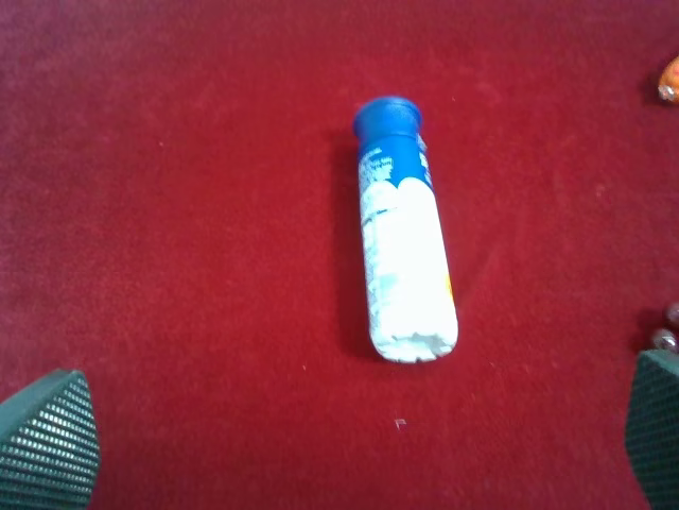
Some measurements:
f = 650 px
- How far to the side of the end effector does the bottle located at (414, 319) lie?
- Right by 3.8 centimetres
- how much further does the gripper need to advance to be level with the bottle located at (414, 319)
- 21.3 centimetres
